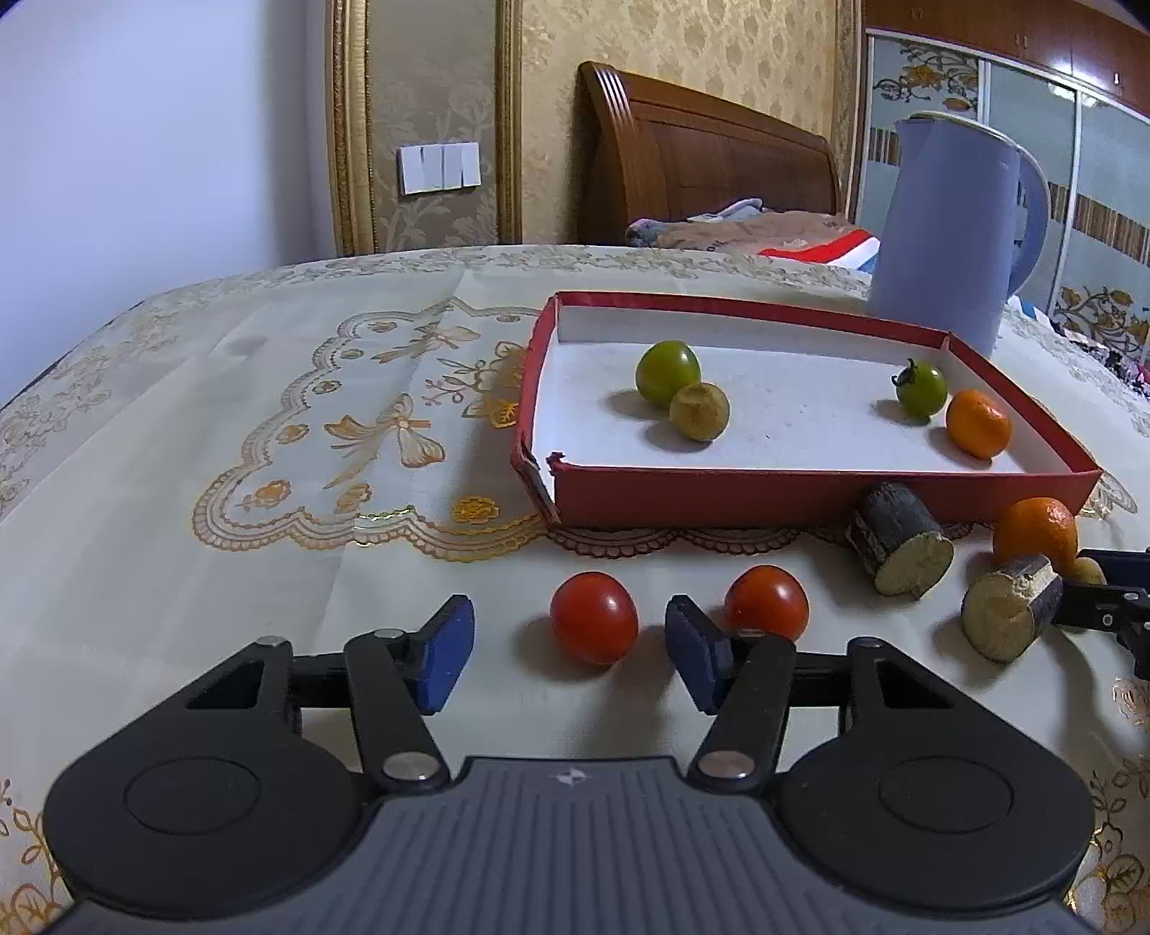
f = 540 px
<question>If someone pokes the left side of the small yellow fruit at [701, 411] from the camera's perspective, does it slide closer or farther with respect to the green tomato at [920, 388]?</question>
<answer>closer</answer>
<question>If something were placed exactly halfway between the orange at [976, 420] and the small yellow fruit at [701, 411], would it appear to the right of the orange at [976, 420]?</question>
<answer>no</answer>
<question>Before grasping, the arm should get the orange at [976, 420] into the image centre. Should the camera yaw right or left?</question>
<answer>right</answer>
